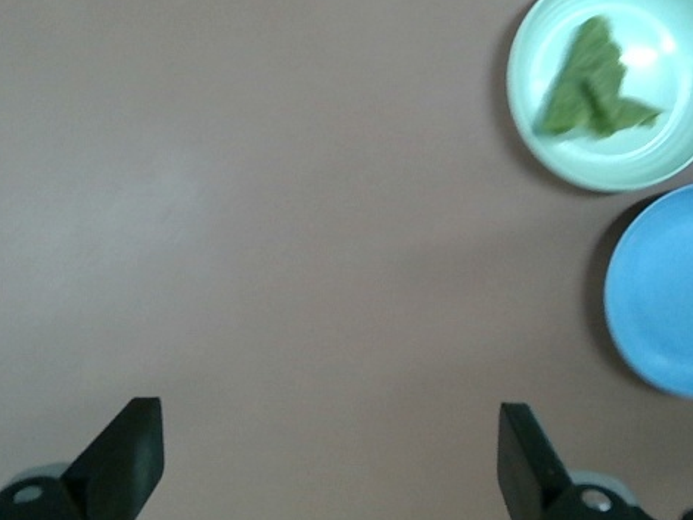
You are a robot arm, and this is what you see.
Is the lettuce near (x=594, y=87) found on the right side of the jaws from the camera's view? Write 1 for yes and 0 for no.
1
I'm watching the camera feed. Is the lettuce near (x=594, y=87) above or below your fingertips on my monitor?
above
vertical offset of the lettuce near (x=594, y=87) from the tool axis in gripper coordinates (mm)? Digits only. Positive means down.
-143
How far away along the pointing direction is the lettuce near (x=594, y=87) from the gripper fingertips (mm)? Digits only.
347
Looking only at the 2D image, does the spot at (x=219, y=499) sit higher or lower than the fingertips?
lower
